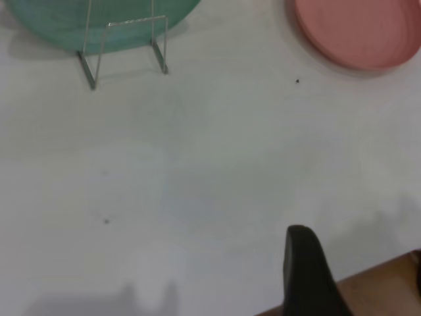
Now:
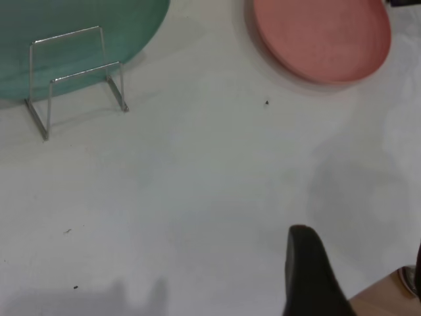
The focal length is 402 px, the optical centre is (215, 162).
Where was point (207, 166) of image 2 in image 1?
[235, 132]
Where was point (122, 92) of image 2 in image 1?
[164, 55]
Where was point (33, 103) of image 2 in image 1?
[86, 57]
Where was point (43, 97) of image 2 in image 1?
[95, 53]
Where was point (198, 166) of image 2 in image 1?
[226, 130]
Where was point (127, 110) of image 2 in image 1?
[167, 72]
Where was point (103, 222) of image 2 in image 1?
[135, 168]
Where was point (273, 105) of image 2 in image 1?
[303, 86]
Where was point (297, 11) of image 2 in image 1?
[335, 1]
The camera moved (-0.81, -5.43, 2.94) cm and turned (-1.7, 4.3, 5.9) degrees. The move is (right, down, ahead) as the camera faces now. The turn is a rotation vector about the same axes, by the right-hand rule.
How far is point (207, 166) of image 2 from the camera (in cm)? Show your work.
Match in image 1: (235, 132)
Lens distortion: small
Corrected for the turn = (235, 132) rotated by (1.7, -4.3, -5.9) degrees = (201, 120)
Parallax in y = 120 - 166 = -46 px
Pixels from centre = 120 - 162 = -42 px
Depth = (focal length * move down - pixels from centre * move ahead) / parallax = (402 * (-5.43) - (-42) * 2.94) / (-46) = (-2182.86 - (-123.48)) / (-46) = -2059.38 / (-46) = 44.8 cm
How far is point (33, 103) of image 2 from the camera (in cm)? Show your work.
Match in image 1: (86, 57)
Lens distortion: small
Corrected for the turn = (86, 57) rotated by (1.7, -4.3, -5.9) degrees = (39, 57)
Parallax in y = 57 - 103 = -46 px
Pixels from centre = 57 - 162 = -105 px
Depth = (focal length * move down - pixels from centre * move ahead) / parallax = (402 * (-5.43) - (-105) * 2.94) / (-46) = (-2182.86 - (-308.7)) / (-46) = -1874.16 / (-46) = 40.7 cm
